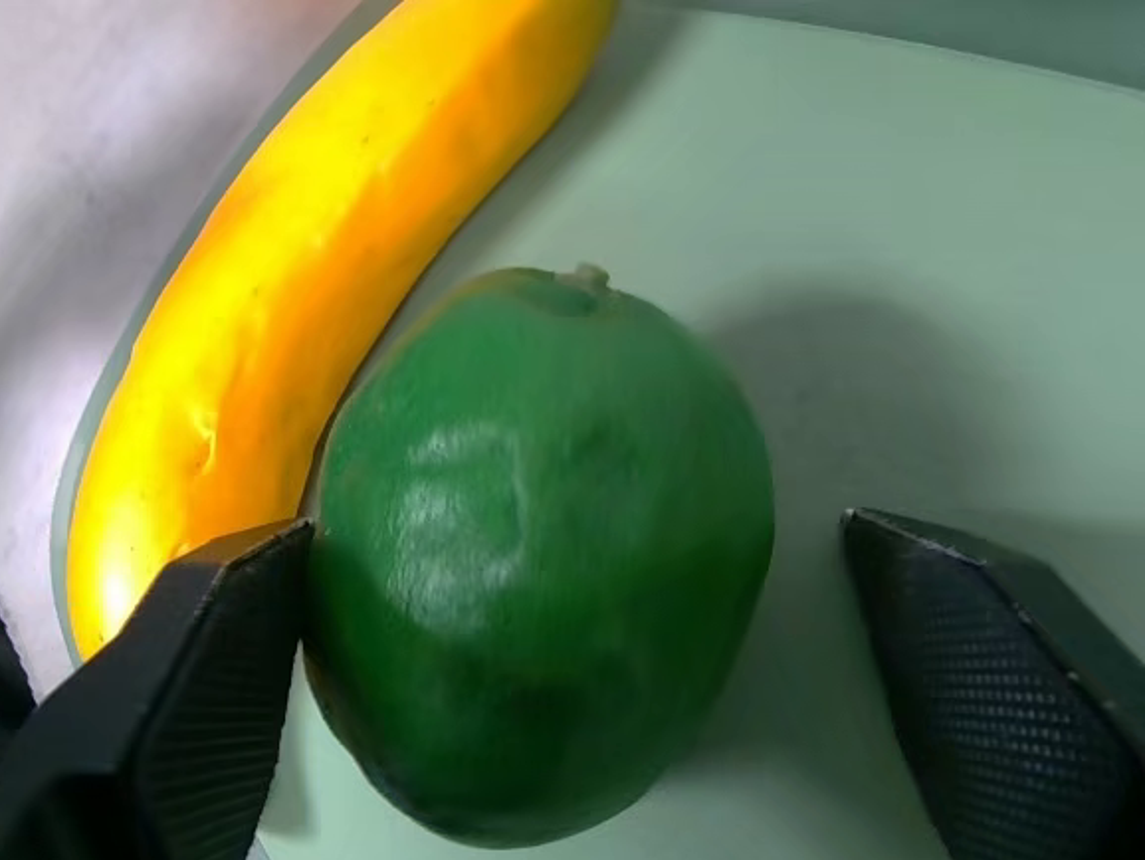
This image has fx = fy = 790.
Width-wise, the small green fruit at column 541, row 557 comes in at 5.2 centimetres.
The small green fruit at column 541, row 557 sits 7.1 centimetres from the camera.
